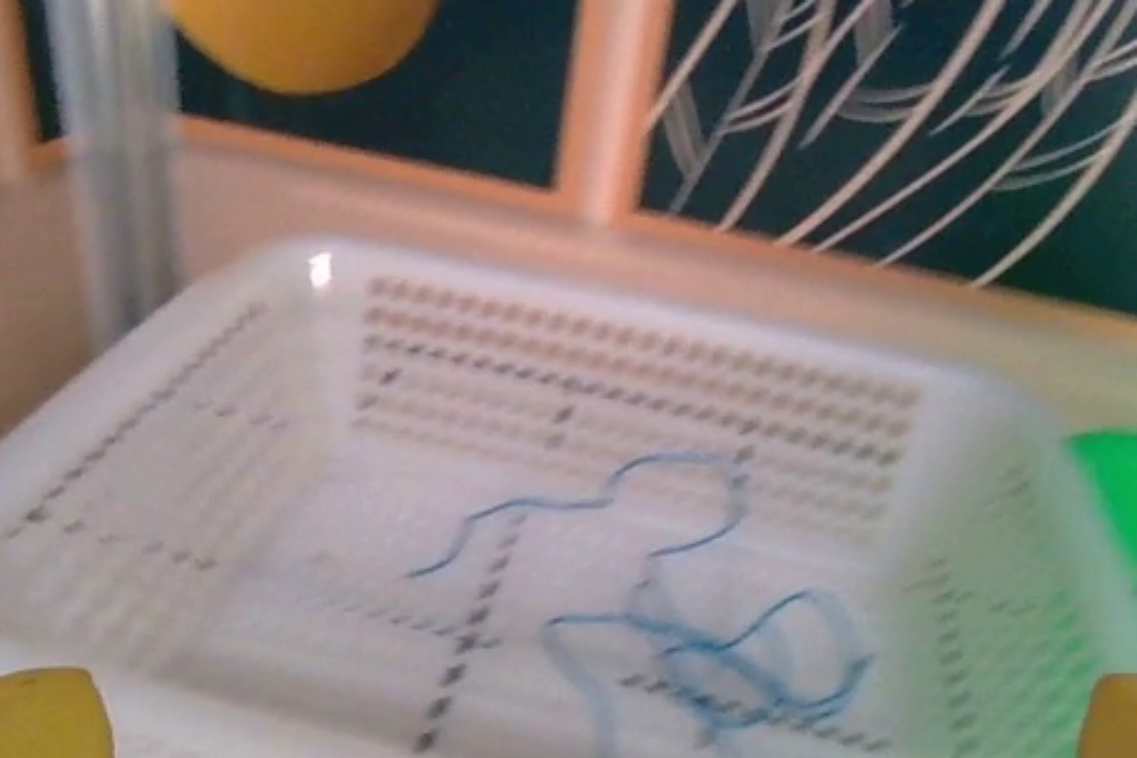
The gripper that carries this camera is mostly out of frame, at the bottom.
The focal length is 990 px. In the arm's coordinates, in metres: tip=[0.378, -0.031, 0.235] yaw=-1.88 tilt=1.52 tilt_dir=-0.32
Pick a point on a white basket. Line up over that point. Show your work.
White basket: at (113, 512)
Spot straight below the gripper: below the picture
Gap right in the picture ≈ -0.139 m
Gap up in the picture ≈ 0.203 m
Picture right, in the arm's axes = (cos(yaw), sin(yaw)) = (cos(-1.88), sin(-1.88)) = (-0.304, -0.953)
Picture up, in the arm's axes = (-sin(yaw), cos(yaw)) = (0.953, -0.304)
Move = gap right × picture right + gap up × picture up = -0.139 × (-0.304, -0.953) + 0.203 × (0.953, -0.304) = (0.236, 0.071) m
New position = tip + move = (0.378, -0.031) + (0.236, 0.071) = (0.614, 0.040) m
Distance to move = √(0.236² + 0.071²) = 0.246 m
Already lined up (within 0.02 m)? 0.246 ≥ 0.02, so no
